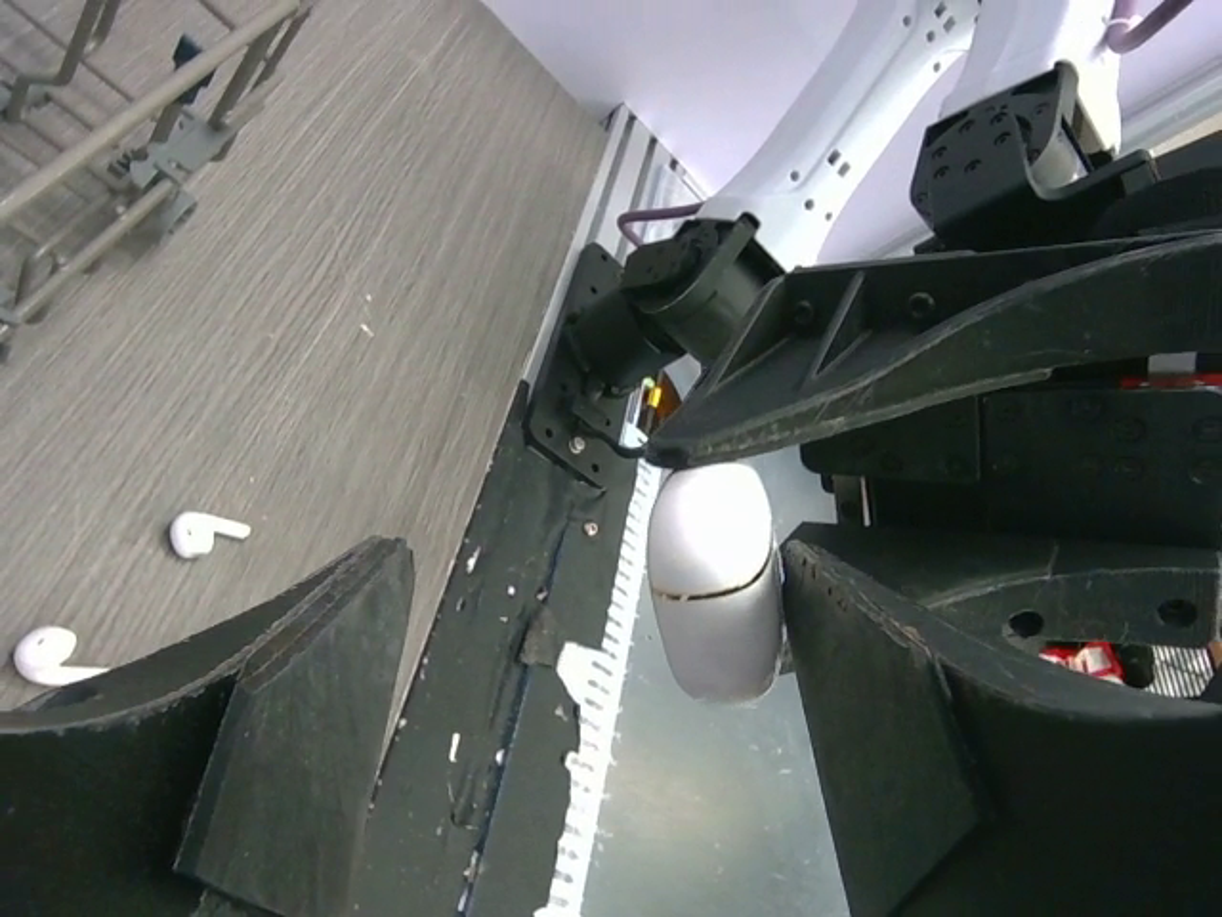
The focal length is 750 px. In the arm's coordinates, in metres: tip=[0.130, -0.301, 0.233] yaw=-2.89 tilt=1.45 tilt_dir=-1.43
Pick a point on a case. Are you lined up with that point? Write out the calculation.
Case: at (716, 583)
Spot straight below the gripper: (595, 554)
Gap right in the picture ≈ 0.003 m
Gap up in the picture ≈ -0.013 m
Picture right, in the arm's axes = (cos(yaw), sin(yaw)) = (cos(-2.89), sin(-2.89)) = (-0.969, -0.249)
Picture up, in the arm's axes = (-sin(yaw), cos(yaw)) = (0.249, -0.969)
Move = gap right × picture right + gap up × picture up = 0.003 × (-0.969, -0.249) + (-0.013) × (0.249, -0.969) = (-0.006, 0.012) m
Goal = tip + move = (0.130, -0.301) + (-0.006, 0.012) = (0.124, -0.289) m
Length of the move = √((-0.006)² + 0.012²) = 0.013 m
Lined up (within 0.02 m)? 0.013 < 0.02, so yes
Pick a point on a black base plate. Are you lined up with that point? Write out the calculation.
Black base plate: at (516, 631)
Spot straight below the gripper: (595, 554)
Gap right in the picture ≈ 0.138 m, after correcting for the viewing angle (in raw pixels, the point is left of the landing spot)
Gap up in the picture ≈ 0.066 m, after correcting for the viewing angle (in raw pixels, the point is below the landing spot)
Picture right, in the arm's axes = (cos(yaw), sin(yaw)) = (cos(-2.89), sin(-2.89)) = (-0.969, -0.249)
Picture up, in the arm's axes = (-sin(yaw), cos(yaw)) = (0.249, -0.969)
Move = gap right × picture right + gap up × picture up = 0.138 × (-0.969, -0.249) + 0.066 × (0.249, -0.969) = (-0.117, -0.098) m
Goal = tip + move = (0.130, -0.301) + (-0.117, -0.098) = (0.013, -0.399) m
Length of the move = √((-0.117)² + (-0.098)²) = 0.153 m
Lined up (within 0.02 m)? 0.153 ≥ 0.02, so no
